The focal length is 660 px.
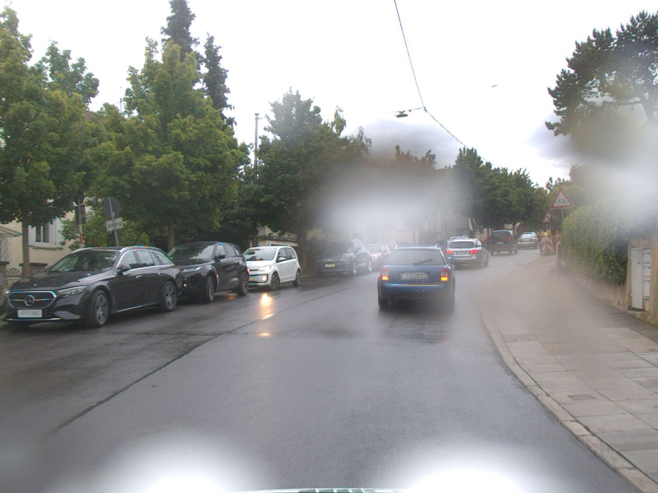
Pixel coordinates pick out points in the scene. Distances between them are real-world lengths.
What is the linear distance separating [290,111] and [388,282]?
786 inches

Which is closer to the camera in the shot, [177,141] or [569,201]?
[177,141]

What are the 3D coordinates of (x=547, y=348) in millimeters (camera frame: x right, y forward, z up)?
(3078, 9447, -1374)

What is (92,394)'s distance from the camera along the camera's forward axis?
6759 mm

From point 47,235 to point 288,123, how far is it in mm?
12477

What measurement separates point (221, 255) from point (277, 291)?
3.47 meters

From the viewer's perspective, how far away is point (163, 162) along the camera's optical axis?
1961cm

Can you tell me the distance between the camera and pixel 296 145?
33008 millimetres

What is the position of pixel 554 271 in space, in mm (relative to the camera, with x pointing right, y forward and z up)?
(8310, 24635, -866)

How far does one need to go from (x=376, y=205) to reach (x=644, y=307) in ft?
140

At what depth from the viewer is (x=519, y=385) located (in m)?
7.50

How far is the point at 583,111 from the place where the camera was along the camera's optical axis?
44536 millimetres

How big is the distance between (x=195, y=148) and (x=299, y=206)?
10.0 m

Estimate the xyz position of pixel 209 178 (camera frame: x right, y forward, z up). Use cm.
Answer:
(-393, 2182, 213)

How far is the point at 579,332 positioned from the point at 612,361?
6.73 feet

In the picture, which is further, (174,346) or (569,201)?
(569,201)

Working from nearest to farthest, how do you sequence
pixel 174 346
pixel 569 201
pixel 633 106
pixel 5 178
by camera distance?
pixel 174 346 → pixel 5 178 → pixel 569 201 → pixel 633 106

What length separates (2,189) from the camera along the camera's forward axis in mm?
14503

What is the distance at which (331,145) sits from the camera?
3260 centimetres

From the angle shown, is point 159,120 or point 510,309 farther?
point 159,120

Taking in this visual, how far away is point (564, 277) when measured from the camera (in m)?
21.2

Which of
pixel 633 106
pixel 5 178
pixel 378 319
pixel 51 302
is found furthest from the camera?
pixel 633 106

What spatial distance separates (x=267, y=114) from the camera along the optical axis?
33.5 metres
